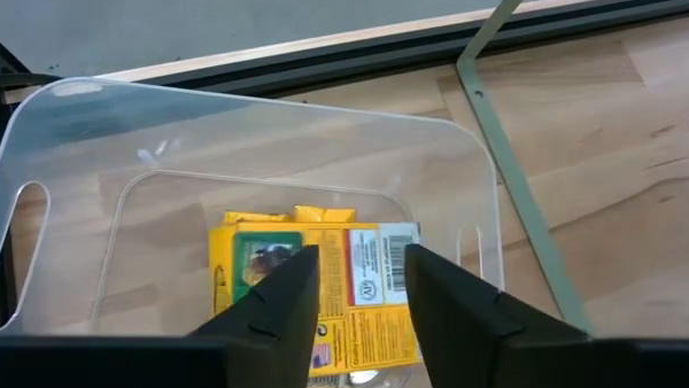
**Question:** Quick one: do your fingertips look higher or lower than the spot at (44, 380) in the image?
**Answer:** Higher

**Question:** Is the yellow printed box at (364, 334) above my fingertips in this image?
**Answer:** Nope

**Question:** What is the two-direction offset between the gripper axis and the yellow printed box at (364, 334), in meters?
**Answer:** 0.006 right, then 0.069 down

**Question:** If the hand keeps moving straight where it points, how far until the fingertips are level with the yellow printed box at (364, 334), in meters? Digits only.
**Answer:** 0.048

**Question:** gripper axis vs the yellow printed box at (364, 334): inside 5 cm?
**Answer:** Nope

